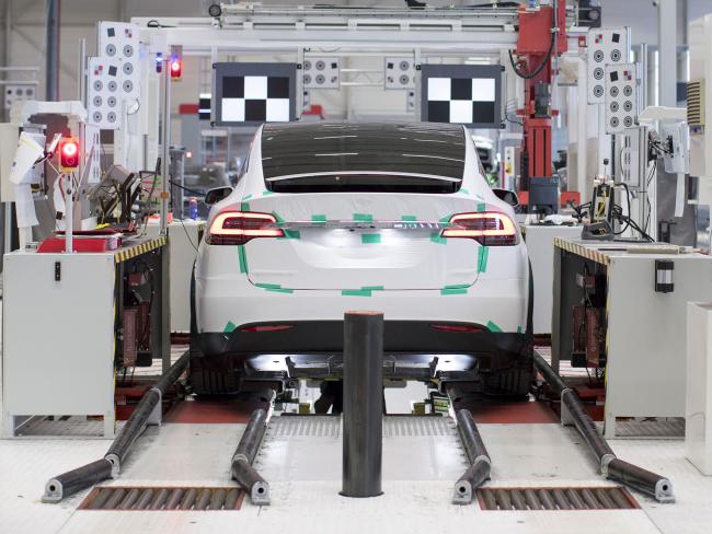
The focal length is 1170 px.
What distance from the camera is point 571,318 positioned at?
24.5ft

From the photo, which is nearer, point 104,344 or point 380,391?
point 380,391

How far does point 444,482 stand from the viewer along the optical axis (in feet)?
16.3

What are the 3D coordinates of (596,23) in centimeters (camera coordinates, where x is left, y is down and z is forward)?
(-284, -288, 1383)

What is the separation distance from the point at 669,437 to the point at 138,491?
2708 mm

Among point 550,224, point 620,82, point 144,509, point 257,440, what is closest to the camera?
point 144,509

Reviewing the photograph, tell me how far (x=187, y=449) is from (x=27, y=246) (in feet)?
4.87

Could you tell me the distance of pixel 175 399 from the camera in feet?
22.1

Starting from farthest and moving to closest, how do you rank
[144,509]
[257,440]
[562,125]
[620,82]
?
[562,125]
[620,82]
[257,440]
[144,509]

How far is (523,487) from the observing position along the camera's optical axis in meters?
4.86

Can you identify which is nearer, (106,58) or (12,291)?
(12,291)

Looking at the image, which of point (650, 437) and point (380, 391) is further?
point (650, 437)

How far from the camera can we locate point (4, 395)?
5.77m

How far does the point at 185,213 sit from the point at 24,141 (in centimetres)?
763

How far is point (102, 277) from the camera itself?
19.0ft

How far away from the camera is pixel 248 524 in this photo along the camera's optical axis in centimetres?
433

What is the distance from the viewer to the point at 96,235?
20.2 ft

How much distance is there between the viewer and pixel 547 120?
12.8 metres

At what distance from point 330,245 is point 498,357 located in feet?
3.43

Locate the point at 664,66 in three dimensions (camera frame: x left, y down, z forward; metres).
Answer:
(-4.93, -3.21, 18.73)

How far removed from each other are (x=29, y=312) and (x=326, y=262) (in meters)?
1.49

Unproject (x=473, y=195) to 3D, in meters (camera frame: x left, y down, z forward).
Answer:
(-0.60, -0.37, 5.96)

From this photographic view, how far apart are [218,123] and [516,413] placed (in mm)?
7760
